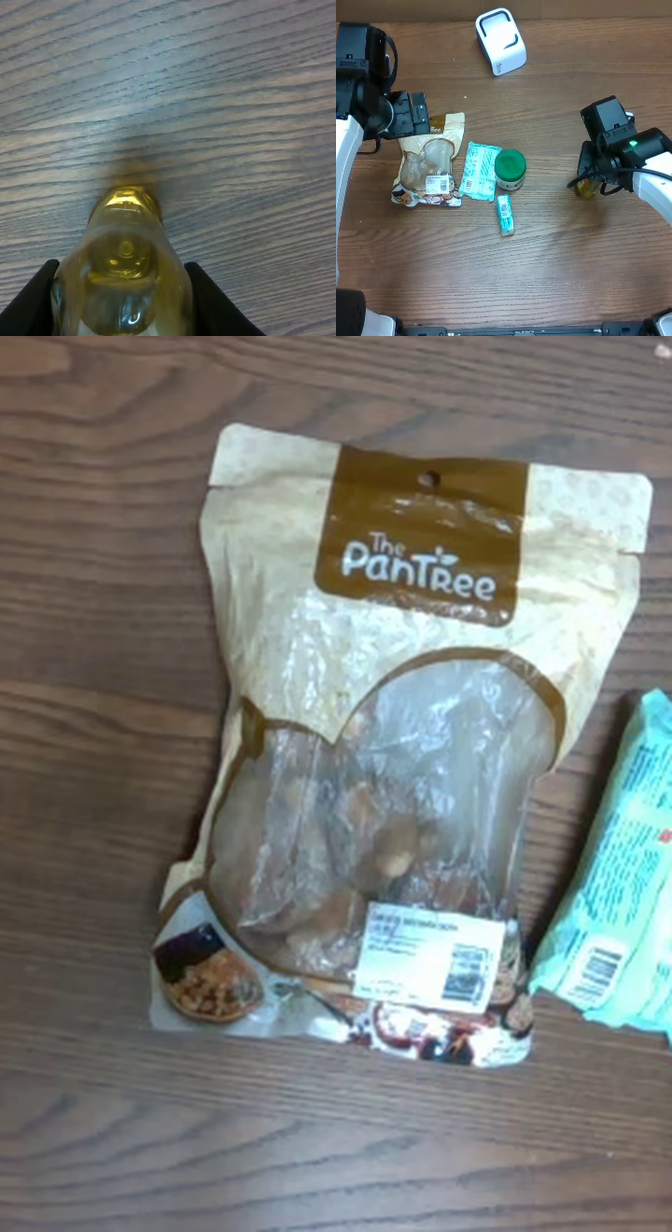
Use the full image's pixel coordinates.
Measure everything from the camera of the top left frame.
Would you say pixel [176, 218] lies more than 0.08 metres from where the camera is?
yes
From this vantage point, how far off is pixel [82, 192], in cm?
18.9 centimetres
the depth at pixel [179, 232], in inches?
7.7 inches
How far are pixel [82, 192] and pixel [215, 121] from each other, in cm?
9.5 centimetres
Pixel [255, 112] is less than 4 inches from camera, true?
no
